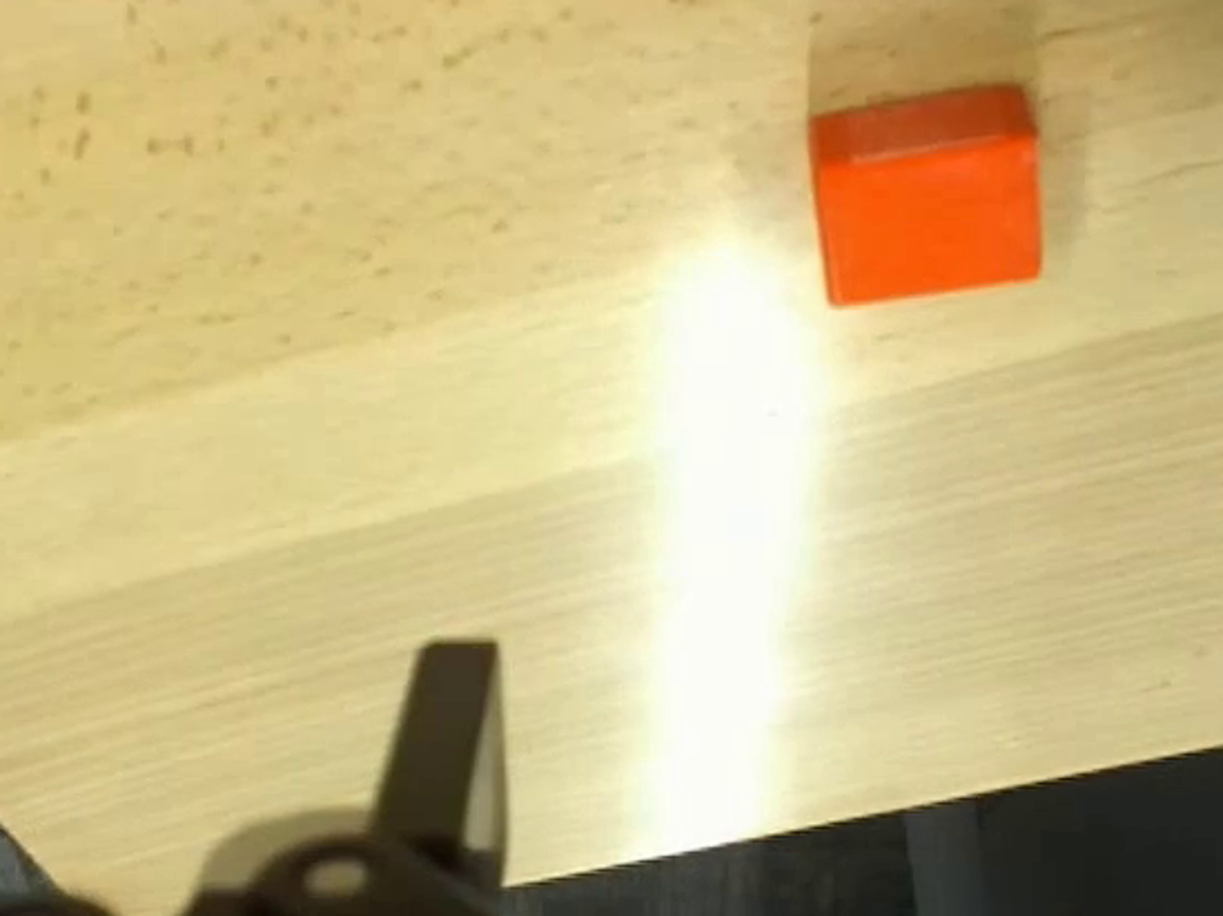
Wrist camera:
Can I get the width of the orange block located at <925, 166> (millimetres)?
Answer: 37 millimetres.
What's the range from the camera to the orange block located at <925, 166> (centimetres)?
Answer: 26.9 centimetres.
